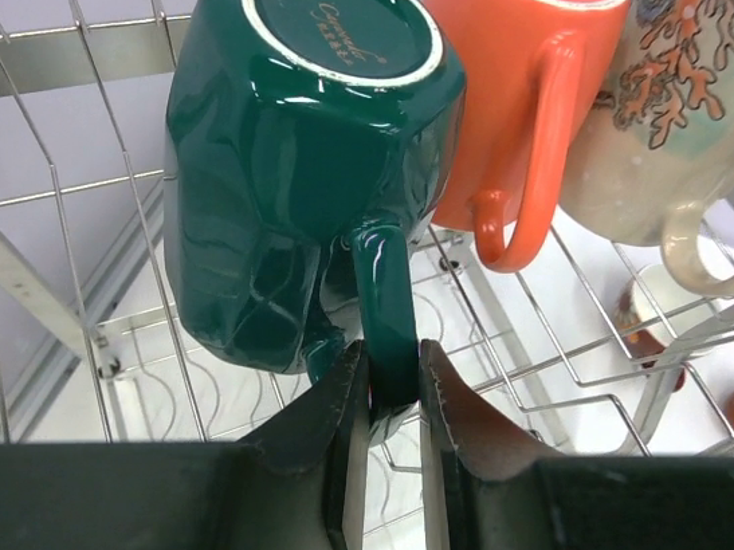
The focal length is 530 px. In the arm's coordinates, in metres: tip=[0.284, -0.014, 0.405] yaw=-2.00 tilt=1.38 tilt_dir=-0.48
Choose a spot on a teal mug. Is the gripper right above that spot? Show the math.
Teal mug: pixel (313, 112)
Going straight down, the gripper lands at: (393, 354)
Gap right in the image ≈ -0.029 m
Gap up in the image ≈ 0.029 m
Image right, in the arm's axes = (cos(yaw), sin(yaw)) = (cos(-2.00), sin(-2.00)) = (-0.416, -0.909)
Image up, in the arm's axes = (-sin(yaw), cos(yaw)) = (0.909, -0.416)
Move = gap right · image right + gap up · image up = -0.029 · (-0.416, -0.909) + 0.029 · (0.909, -0.416) = (0.038, 0.014) m
Goal = tip + move = (0.284, -0.014) + (0.038, 0.014) = (0.322, 0.000) m
Length of the move = √(0.038² + 0.014²) = 0.040 m
Lined up (within 0.02 m)? 0.040 ≥ 0.02, so no
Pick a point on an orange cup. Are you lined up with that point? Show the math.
Orange cup: pixel (534, 30)
Going straight down, the gripper lands at: (393, 354)
Gap right in the image ≈ 0.035 m
Gap up in the image ≈ 0.090 m
Image right, in the arm's axes = (cos(yaw), sin(yaw)) = (cos(-2.00), sin(-2.00)) = (-0.416, -0.909)
Image up, in the arm's axes = (-sin(yaw), cos(yaw)) = (0.909, -0.416)
Move = gap right · image right + gap up · image up = 0.035 · (-0.416, -0.909) + 0.090 · (0.909, -0.416) = (0.067, -0.069) m
Goal = tip + move = (0.284, -0.014) + (0.067, -0.069) = (0.351, -0.083) m
Length of the move = √(0.067² + (-0.069)²) = 0.096 m
Lined up (within 0.02 m)? 0.096 ≥ 0.02, so no
